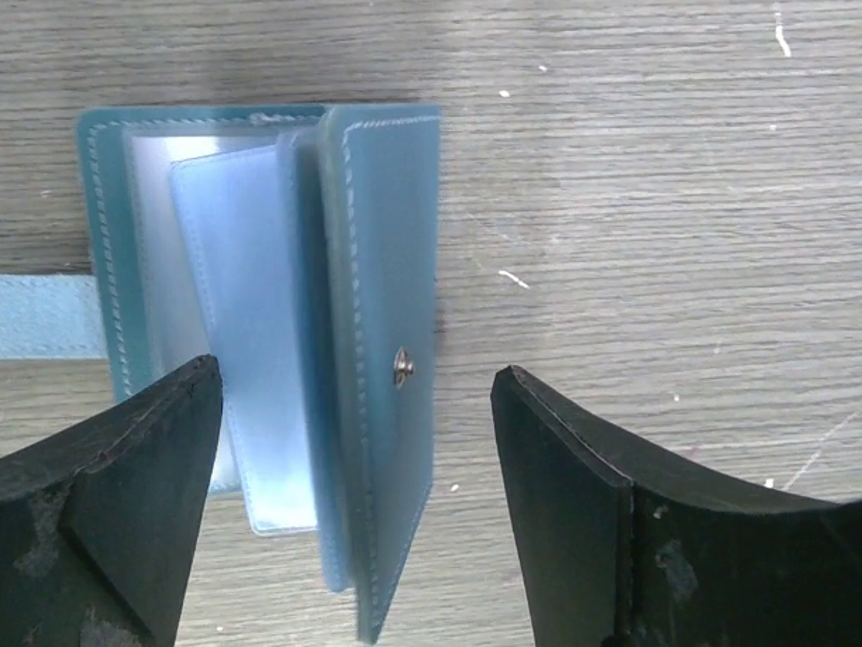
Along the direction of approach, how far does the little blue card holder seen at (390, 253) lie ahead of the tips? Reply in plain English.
1.2 centimeters from the fingertips.
